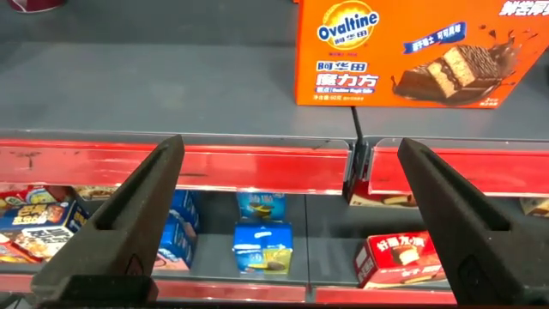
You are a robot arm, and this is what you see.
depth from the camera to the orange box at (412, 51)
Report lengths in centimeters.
20.5
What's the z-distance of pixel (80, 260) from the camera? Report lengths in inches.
2.6
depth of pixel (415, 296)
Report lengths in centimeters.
53.1
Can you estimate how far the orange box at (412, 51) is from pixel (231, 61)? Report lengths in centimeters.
17.3
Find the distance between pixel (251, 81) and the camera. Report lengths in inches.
10.7
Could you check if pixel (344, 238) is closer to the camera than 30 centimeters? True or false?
false
